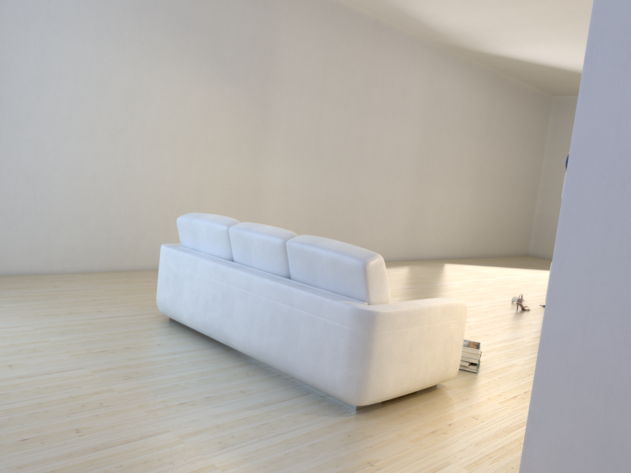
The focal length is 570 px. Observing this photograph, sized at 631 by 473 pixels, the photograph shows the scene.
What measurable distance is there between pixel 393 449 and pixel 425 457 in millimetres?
146

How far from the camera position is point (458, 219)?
34.6ft

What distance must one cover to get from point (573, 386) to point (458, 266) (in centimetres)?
756

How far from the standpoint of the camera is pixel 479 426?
2.99m

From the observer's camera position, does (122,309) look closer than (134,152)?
Yes

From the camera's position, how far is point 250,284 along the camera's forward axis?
11.4 feet

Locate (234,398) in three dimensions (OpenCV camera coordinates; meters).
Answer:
(-0.43, 0.85, 2.98)

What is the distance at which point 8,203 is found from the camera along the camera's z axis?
16.7 ft

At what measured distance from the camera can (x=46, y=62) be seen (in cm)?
513

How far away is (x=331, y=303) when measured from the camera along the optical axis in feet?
9.84

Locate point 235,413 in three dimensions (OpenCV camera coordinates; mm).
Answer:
(-396, 877, 2794)

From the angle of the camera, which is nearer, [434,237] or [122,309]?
[122,309]

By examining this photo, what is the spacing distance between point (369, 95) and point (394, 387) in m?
5.99

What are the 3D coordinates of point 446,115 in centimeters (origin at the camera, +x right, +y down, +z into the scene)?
(226, -209, 975)

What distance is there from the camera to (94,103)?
5.49 metres

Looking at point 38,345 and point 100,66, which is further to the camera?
point 100,66

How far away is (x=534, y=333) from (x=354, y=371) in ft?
9.88

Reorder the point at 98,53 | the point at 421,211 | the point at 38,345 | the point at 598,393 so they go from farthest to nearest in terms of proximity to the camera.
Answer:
the point at 421,211
the point at 98,53
the point at 38,345
the point at 598,393

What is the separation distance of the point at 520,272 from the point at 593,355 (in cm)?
795

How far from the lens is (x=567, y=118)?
40.5 ft

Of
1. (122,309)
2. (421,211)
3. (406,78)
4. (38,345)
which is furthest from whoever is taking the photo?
(421,211)

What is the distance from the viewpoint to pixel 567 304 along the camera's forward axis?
215 cm

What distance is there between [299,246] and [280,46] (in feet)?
14.5
